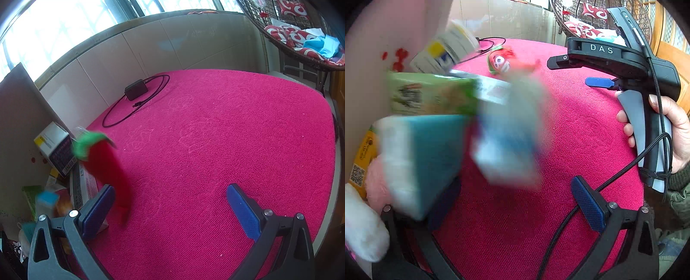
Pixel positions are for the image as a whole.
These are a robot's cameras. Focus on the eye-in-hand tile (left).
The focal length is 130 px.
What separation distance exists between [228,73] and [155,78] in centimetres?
28.6

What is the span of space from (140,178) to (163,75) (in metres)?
0.38

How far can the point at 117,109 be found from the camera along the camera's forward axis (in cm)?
39.3

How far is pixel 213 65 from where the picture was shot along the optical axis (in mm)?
716

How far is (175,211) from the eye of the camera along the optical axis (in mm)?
124

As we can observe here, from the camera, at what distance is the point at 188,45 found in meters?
0.55

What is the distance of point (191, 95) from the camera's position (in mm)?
262

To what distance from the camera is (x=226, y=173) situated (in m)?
0.13

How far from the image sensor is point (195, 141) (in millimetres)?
176

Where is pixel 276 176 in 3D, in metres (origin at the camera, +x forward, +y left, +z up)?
(0.098, -0.106, -0.030)

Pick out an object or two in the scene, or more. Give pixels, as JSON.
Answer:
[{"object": "chili toy", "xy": [103, 164]}, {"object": "black charger cable", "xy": [138, 101]}]

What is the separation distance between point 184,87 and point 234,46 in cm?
96.6

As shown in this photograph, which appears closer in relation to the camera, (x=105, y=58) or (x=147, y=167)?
(x=147, y=167)

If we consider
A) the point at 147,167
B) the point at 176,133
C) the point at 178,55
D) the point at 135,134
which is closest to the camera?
the point at 147,167

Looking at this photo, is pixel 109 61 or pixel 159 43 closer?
pixel 109 61

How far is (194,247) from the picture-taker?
92mm

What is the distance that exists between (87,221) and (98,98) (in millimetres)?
488

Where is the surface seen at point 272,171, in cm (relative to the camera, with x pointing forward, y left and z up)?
(10.4, -10.4, -2.5)
